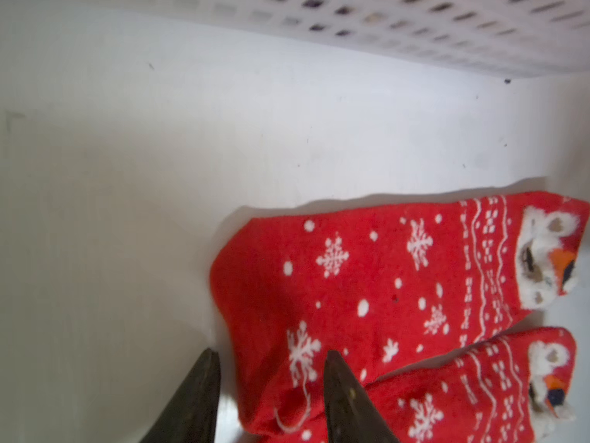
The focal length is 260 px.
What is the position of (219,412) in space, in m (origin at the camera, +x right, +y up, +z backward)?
(-0.030, -0.069, -0.100)

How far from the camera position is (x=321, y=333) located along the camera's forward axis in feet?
0.364

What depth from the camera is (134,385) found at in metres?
0.083

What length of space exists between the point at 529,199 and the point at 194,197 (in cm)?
21.4

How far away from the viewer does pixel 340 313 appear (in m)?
0.116

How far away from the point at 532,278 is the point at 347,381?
0.582 ft

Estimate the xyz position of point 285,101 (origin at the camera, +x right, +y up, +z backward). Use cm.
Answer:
(-0.4, 4.5, -10.3)

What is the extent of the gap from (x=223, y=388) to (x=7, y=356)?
6.8cm

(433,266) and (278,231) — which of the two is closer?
(278,231)

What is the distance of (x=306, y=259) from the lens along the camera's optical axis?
108 mm

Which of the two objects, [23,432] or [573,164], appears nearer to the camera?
[23,432]

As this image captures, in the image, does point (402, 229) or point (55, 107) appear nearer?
point (55, 107)

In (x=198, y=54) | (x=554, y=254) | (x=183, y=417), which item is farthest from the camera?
(x=554, y=254)

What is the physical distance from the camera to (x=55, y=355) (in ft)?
0.237

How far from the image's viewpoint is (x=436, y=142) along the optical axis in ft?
0.490

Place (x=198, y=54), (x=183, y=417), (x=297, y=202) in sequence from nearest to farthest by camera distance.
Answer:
(x=183, y=417) < (x=198, y=54) < (x=297, y=202)

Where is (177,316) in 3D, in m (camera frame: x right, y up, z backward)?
(-0.042, -0.031, -0.089)

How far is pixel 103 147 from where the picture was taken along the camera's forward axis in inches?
2.91

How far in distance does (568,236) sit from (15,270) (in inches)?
11.70

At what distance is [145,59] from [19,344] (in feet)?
0.290

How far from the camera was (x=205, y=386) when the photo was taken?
0.074 m

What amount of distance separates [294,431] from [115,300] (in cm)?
8.3

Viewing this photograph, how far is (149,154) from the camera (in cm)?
8.0
